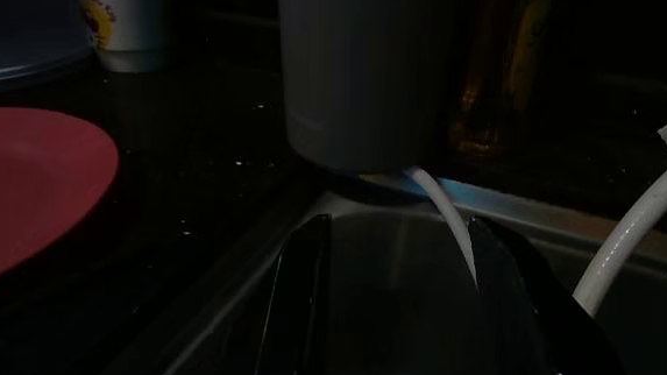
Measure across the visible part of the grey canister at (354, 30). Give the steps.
Physical size ≈ 11.4 cm
Edges: (279, 30), (454, 30)
Size in the image = 454 - 279 = 175 px
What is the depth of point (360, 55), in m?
0.286
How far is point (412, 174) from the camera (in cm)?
33.7
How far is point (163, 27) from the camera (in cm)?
47.0
